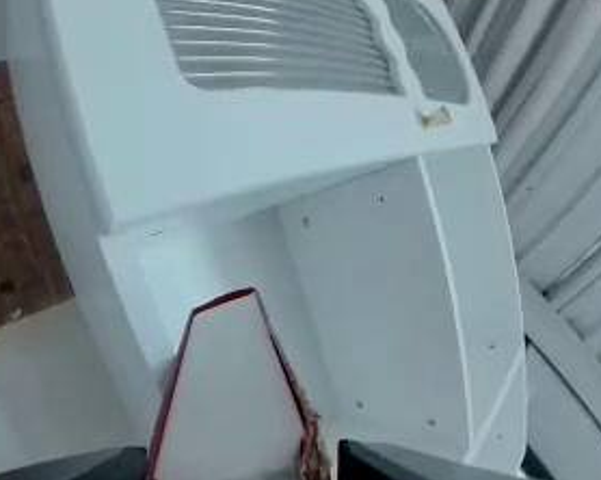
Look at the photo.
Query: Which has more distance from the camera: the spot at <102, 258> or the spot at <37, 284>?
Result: The spot at <37, 284>
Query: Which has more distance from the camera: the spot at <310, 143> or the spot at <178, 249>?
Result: The spot at <178, 249>
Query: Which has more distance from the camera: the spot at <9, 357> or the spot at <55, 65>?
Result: The spot at <9, 357>
